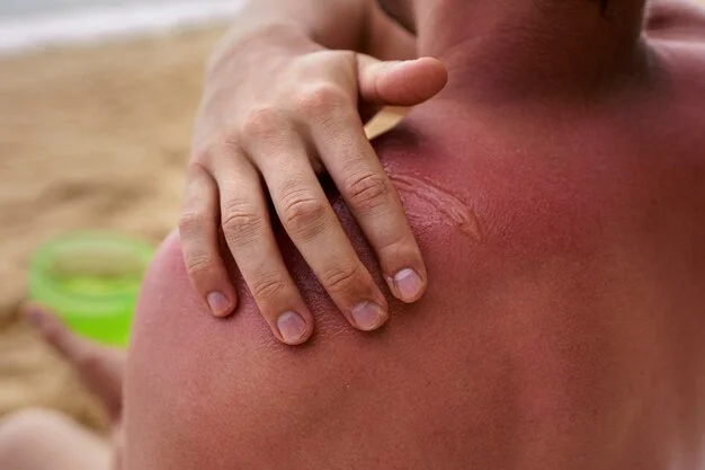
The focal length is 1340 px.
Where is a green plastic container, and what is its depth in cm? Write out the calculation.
Pixel: (91, 283)
Opposite edges: (33, 259), (136, 300)
Apparent size = √((136 - 33)² + (300 - 259)²) = 111 px
True size ≈ 13.5 cm
Depth = focal length × true size / apparent size = 1340 × 13.5 / 111 = 163.0 cm
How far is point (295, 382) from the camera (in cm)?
84.1
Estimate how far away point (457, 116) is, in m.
0.893
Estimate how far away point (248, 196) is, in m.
0.877
